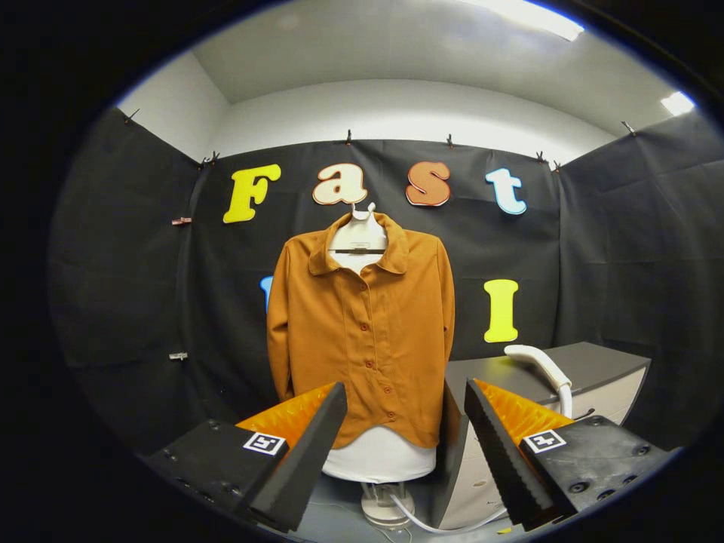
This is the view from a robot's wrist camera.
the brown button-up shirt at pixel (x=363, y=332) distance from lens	53.2 cm
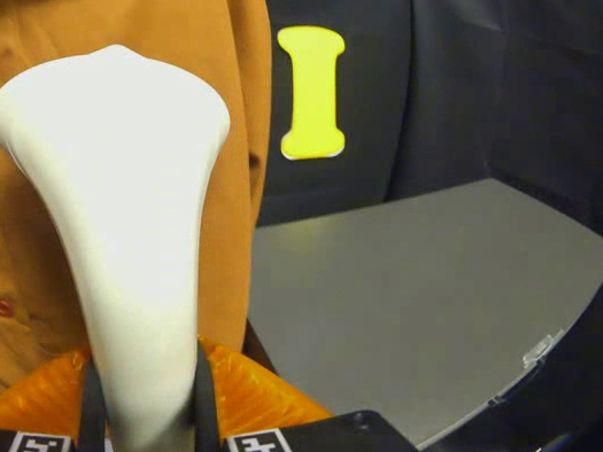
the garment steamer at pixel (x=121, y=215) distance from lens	10.3 cm
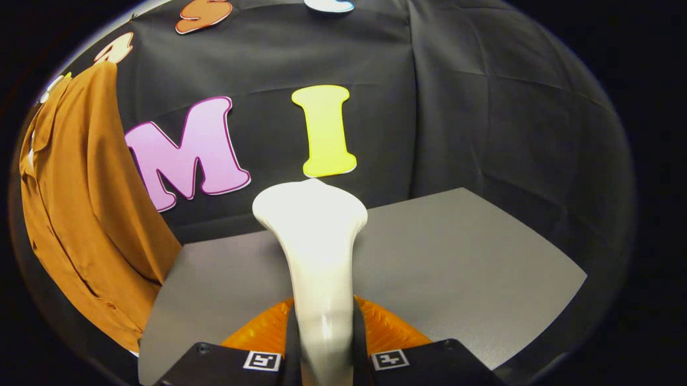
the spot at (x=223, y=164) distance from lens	55.4 cm
